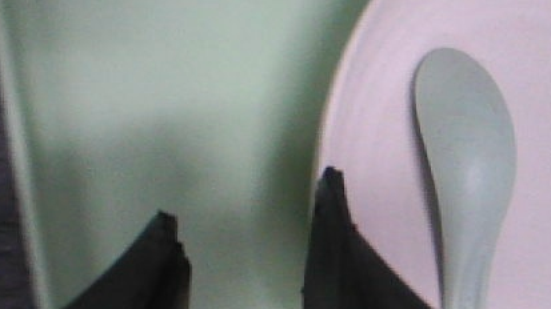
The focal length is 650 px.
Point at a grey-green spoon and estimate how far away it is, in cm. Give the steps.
Position in the image: (462, 109)
Endpoints: (454, 49), (487, 287)
Apparent span = √((487 - 454)² + (287 - 49)²) = 240 px
Actual span ≈ 8.2 cm
Depth = focal length × actual span / apparent span = 650 × 8.2 / 240 = 22.2 cm
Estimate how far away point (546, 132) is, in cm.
24.8
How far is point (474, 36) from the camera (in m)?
0.24
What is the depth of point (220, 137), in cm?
19.2
